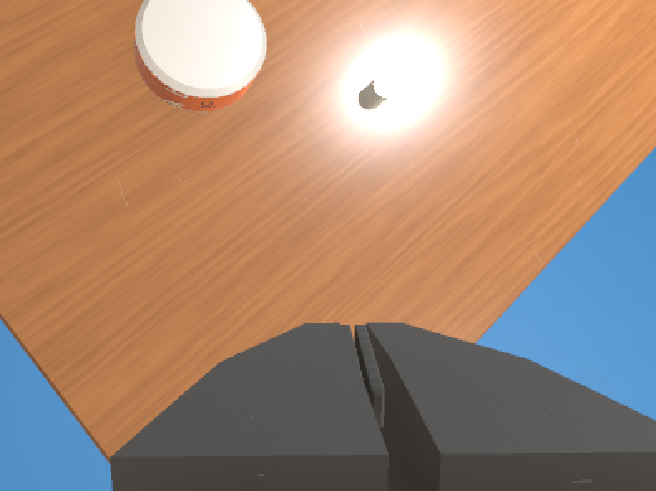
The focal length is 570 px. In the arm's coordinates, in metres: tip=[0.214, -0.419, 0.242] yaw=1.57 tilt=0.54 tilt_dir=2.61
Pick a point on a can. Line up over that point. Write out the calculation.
Can: at (198, 43)
Going straight down, the gripper lands at: (187, 324)
Gap right in the picture ≈ -0.003 m
Gap up in the picture ≈ 0.172 m
Picture right, in the arm's axes = (cos(yaw), sin(yaw)) = (cos(1.57), sin(1.57)) = (0.001, 1.000)
Picture up, in the arm's axes = (-sin(yaw), cos(yaw)) = (-1.000, 0.001)
Move = gap right × picture right + gap up × picture up = -0.003 × (0.001, 1.000) + 0.172 × (-1.000, 0.001) = (-0.172, -0.003) m
Target = tip + move = (0.214, -0.419) + (-0.172, -0.003) = (0.042, -0.422) m
Distance to move = √((-0.172)² + (-0.003)²) = 0.172 m
Lined up to begin with (within 0.02 m)? 0.172 ≥ 0.02, so no
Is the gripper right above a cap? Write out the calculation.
Cap: at (376, 92)
Going straight down, the gripper lands at: (187, 324)
Gap right in the picture ≈ 0.123 m
Gap up in the picture ≈ 0.156 m
Picture right, in the arm's axes = (cos(yaw), sin(yaw)) = (cos(1.57), sin(1.57)) = (0.001, 1.000)
Picture up, in the arm's axes = (-sin(yaw), cos(yaw)) = (-1.000, 0.001)
Move = gap right × picture right + gap up × picture up = 0.123 × (0.001, 1.000) + 0.156 × (-1.000, 0.001) = (-0.156, 0.123) m
Target = tip + move = (0.214, -0.419) + (-0.156, 0.123) = (0.058, -0.296) m
Distance to move = √((-0.156)² + 0.123²) = 0.199 m
Lined up (within 0.02 m)? 0.199 ≥ 0.02, so no
